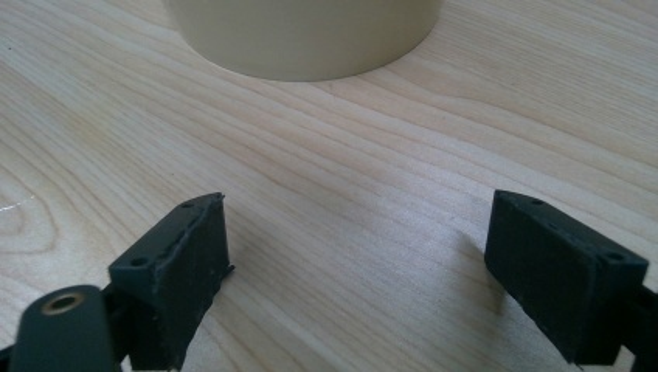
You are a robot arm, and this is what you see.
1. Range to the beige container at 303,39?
About 12.0 centimetres.
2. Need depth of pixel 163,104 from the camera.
13.3 centimetres, roughly.
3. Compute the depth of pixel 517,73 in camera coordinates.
14.1 centimetres from the camera.
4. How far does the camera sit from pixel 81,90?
13.7 centimetres from the camera.
